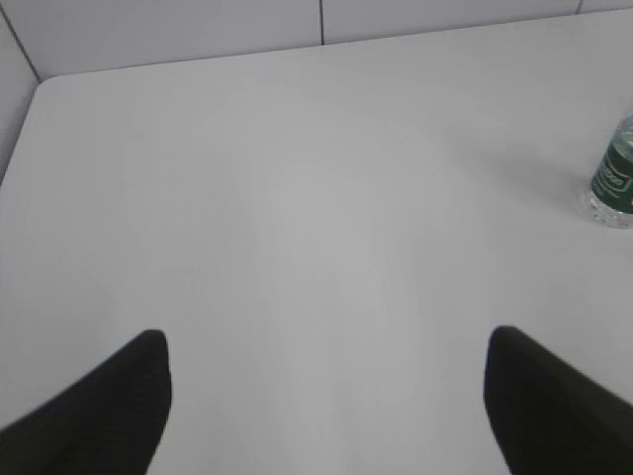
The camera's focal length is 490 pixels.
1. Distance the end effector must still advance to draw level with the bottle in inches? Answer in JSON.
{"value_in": 12.4}
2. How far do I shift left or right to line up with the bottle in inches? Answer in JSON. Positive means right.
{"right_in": 10.0}
